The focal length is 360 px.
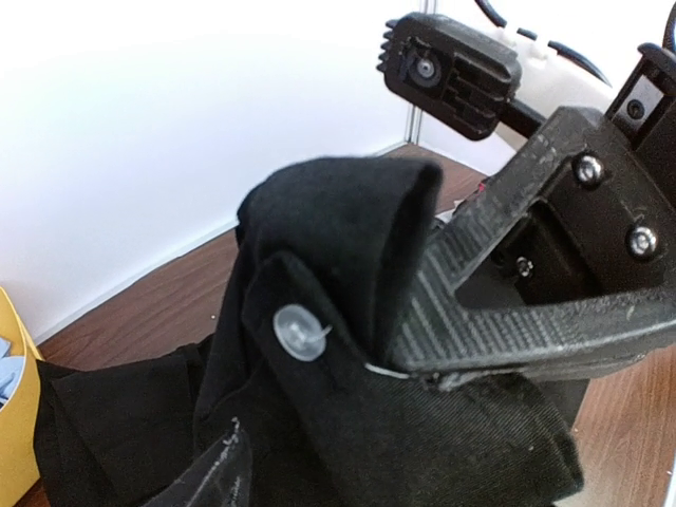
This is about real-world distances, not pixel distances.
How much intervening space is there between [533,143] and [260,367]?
8.3cm

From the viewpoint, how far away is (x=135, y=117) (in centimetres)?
36.7

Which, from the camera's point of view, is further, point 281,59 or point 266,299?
point 281,59

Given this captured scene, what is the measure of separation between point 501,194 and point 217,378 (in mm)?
86

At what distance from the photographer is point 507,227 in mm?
65

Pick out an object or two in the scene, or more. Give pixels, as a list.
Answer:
- clear button (298,333)

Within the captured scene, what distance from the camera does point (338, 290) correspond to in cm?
5.5

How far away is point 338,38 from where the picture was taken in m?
0.54

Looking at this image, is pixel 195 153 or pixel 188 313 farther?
pixel 195 153

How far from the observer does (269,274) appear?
62 millimetres

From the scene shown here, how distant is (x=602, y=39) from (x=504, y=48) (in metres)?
0.61

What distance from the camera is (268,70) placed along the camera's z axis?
47.8 centimetres

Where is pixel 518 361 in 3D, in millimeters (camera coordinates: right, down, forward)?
(29, 16, 53)

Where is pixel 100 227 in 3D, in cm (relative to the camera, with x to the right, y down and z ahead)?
(-33.0, -5.0, 39.8)

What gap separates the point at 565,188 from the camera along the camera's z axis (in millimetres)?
76

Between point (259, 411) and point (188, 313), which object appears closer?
point (259, 411)

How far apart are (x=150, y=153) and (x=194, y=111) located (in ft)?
0.28

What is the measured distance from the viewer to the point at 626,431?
29.3cm
